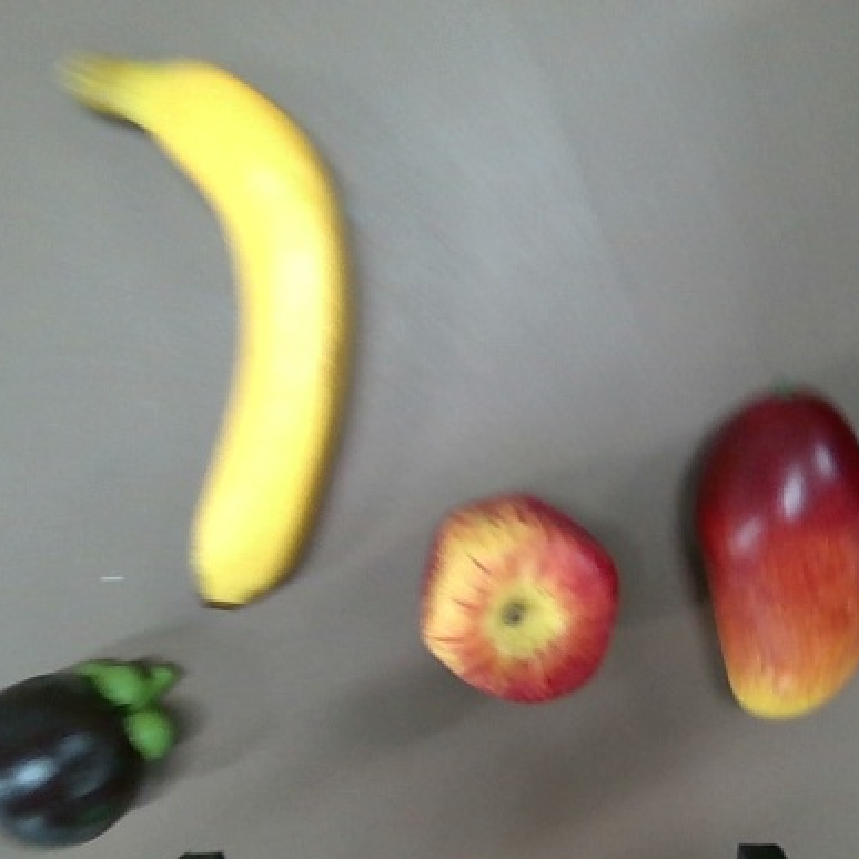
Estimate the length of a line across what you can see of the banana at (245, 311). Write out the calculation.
Physical size ≈ 16.2 cm
Edge pixels: (179, 60), (306, 541)
Size in pixels = √((306 - 179)² + (541 - 60)²) = 497 px
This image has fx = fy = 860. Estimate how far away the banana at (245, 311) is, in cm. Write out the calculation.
Distance = focal length · physical size / size in pixels = 860 · 16.2 / 497 = 28.0 cm
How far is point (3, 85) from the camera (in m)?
0.29
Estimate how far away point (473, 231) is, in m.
0.31
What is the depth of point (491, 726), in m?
0.35
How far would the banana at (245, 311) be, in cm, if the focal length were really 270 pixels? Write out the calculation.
Distance = focal length · physical size / size in pixels = 270 · 16.2 / 497 = 8.8 cm
